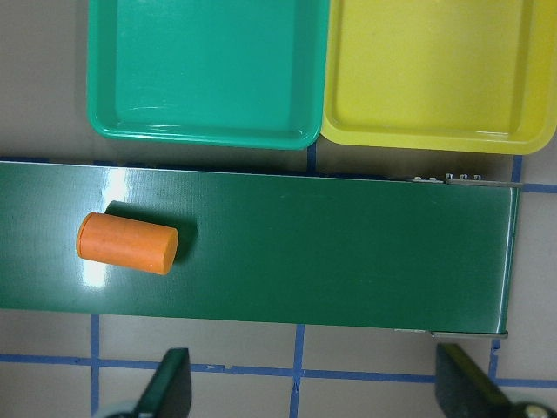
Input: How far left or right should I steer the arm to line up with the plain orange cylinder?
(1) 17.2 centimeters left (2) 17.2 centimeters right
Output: (1) 17.2 centimeters left
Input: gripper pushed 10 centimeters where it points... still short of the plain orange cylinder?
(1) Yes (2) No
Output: (1) Yes
